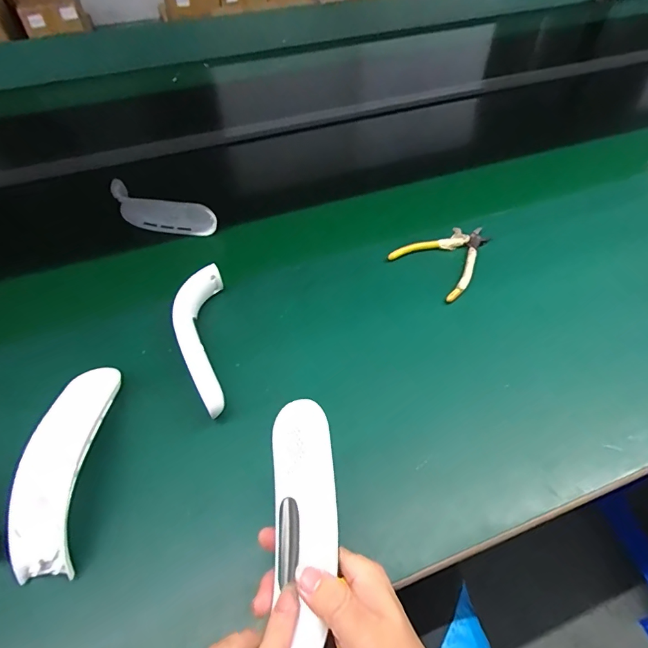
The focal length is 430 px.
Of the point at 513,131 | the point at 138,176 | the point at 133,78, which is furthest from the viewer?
the point at 513,131

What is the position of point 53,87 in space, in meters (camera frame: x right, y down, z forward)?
(-0.754, -0.659, 1.197)

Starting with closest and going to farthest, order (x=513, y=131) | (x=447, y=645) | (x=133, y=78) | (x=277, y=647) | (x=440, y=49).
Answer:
(x=277, y=647) < (x=447, y=645) < (x=133, y=78) < (x=440, y=49) < (x=513, y=131)

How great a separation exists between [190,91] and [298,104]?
36.2 cm

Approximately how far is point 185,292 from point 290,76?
1016 millimetres

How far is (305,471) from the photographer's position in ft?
1.00

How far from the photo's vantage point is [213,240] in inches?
25.89

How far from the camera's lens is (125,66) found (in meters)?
1.21

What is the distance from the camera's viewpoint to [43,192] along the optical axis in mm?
847

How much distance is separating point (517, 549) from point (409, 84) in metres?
1.43

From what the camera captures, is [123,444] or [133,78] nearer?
[123,444]

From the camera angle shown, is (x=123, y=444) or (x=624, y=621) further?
(x=624, y=621)

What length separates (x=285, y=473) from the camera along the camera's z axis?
0.31 meters

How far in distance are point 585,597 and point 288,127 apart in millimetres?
1222

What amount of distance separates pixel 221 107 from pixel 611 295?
112.5 centimetres

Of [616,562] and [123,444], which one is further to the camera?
[616,562]

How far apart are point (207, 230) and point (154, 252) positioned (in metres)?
0.09

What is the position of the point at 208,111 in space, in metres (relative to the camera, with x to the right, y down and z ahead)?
(-0.335, -0.617, 1.244)

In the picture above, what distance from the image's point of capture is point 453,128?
1604mm

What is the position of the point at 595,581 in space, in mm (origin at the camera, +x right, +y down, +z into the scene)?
(618, 587, 977)

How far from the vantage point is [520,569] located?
97.2 centimetres

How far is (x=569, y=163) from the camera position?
769 millimetres

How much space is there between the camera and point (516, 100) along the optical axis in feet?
6.19
